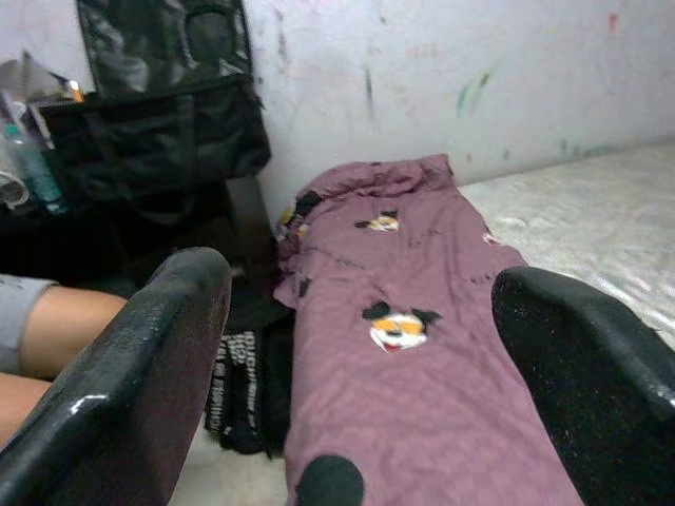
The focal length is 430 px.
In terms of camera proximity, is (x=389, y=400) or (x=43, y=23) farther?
(x=43, y=23)

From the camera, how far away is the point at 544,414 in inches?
3.30

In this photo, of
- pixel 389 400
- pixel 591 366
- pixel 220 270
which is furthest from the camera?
pixel 389 400

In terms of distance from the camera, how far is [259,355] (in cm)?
101.8

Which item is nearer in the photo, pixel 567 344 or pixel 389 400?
pixel 567 344

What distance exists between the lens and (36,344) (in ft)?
2.103

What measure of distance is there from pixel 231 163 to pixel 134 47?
54.0cm

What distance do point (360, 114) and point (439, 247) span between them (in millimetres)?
584

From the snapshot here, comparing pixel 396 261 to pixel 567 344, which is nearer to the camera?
pixel 567 344

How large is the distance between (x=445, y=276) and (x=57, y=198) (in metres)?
0.977

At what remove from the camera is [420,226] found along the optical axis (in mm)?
1044

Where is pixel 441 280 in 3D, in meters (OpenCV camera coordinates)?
(0.189, 0.053, 0.802)

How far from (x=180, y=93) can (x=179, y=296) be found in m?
0.922

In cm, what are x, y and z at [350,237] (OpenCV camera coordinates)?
(2.5, -3.8, 106.7)

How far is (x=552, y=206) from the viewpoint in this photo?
1.069m

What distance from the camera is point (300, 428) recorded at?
0.572m

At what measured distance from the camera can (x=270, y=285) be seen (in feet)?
3.910

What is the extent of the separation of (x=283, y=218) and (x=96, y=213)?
1.750 feet

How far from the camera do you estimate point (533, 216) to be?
1.036 meters

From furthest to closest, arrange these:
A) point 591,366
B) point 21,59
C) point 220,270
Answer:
point 21,59, point 220,270, point 591,366

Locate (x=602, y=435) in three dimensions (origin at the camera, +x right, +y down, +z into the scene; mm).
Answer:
(41, 28, 66)

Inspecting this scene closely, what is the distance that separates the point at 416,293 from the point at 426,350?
16.1cm

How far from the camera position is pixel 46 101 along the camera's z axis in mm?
1138
